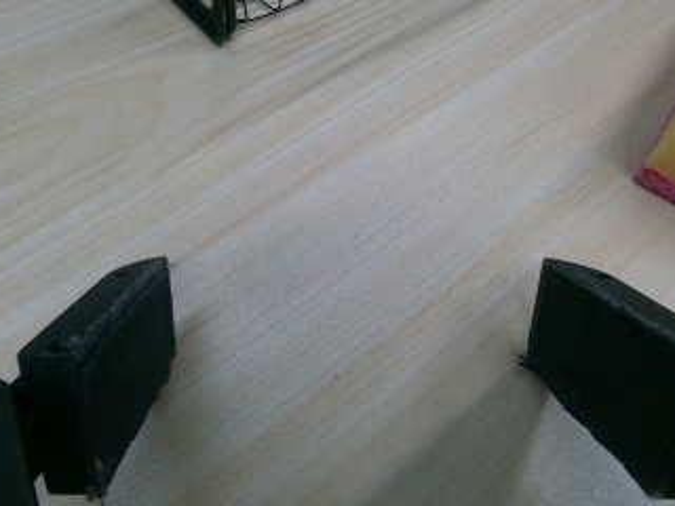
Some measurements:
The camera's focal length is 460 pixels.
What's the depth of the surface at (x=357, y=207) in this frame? Depth: 12.4 centimeters.
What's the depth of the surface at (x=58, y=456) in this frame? Depth: 5.9 centimeters.
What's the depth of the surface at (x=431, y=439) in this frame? Depth: 9.8 centimeters.
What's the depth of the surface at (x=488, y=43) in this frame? Depth: 15.8 centimeters.
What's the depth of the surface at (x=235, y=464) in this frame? Depth: 9.3 centimeters.
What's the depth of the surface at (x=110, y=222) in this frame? Depth: 11.8 centimeters.
